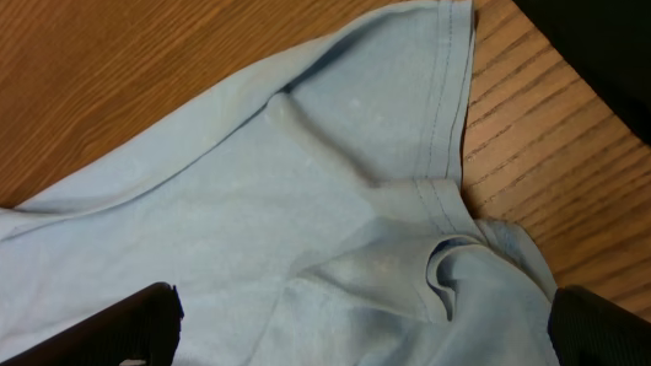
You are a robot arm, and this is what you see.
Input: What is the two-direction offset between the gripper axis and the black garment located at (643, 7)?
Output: 4.5in right; 2.4in up
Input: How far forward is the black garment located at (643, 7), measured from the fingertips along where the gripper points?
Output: About 4.1in
